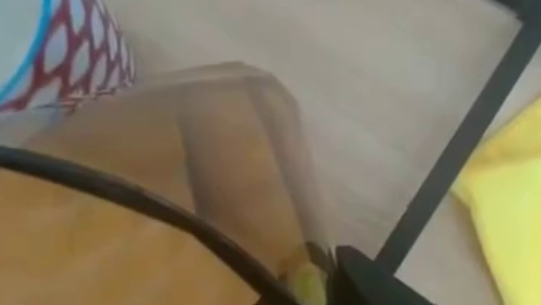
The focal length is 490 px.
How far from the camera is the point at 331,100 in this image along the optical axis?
250 millimetres

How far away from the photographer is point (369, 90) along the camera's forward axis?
25.0cm

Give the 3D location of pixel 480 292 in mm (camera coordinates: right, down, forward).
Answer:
(163, 108, 358)

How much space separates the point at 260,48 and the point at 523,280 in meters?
0.266

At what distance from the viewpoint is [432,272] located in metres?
0.361

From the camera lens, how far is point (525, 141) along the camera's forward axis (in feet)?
1.182

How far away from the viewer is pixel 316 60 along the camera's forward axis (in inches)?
9.96

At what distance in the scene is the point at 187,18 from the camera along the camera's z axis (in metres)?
0.260

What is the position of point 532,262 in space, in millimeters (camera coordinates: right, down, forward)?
(199, 83, 350)

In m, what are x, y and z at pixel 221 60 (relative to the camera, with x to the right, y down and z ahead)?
(-0.025, -0.047, 0.257)

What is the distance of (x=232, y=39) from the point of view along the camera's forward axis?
0.844 feet

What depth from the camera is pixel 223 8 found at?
0.259m

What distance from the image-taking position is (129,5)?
0.263 meters

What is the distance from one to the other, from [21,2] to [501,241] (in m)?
0.341
